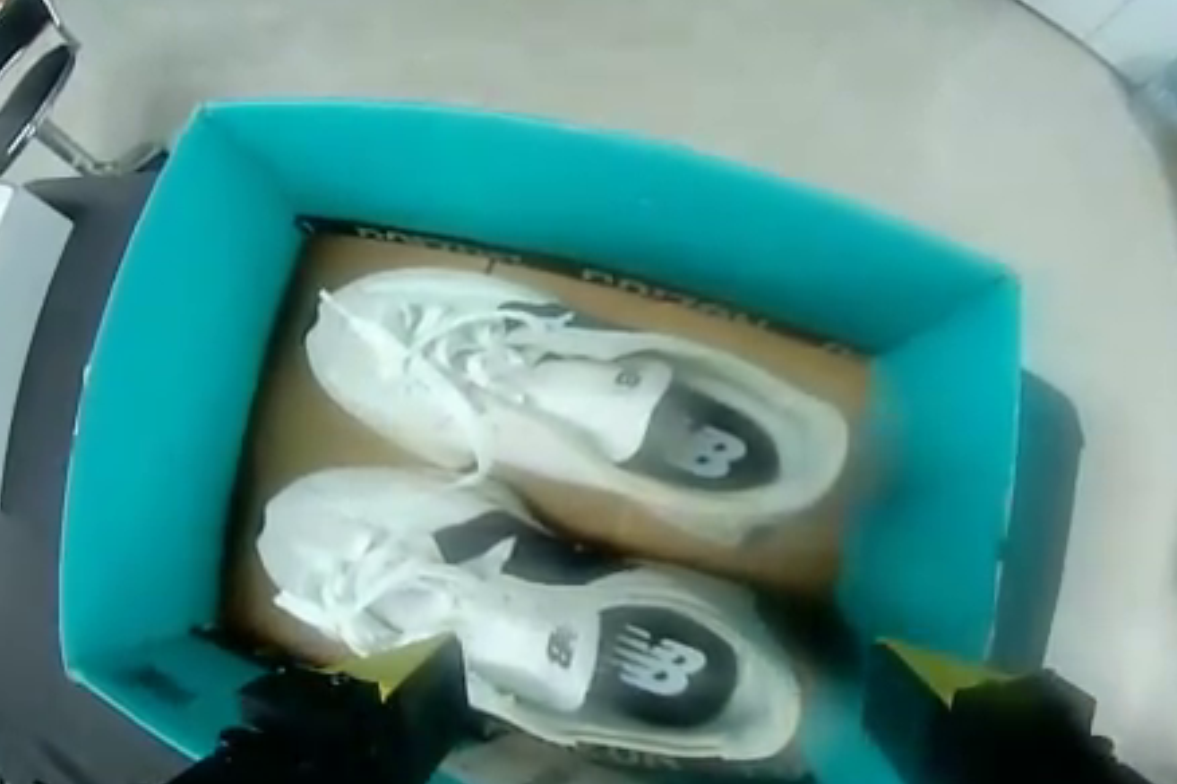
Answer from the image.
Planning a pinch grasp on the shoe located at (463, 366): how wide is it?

Around 7.2 cm across.

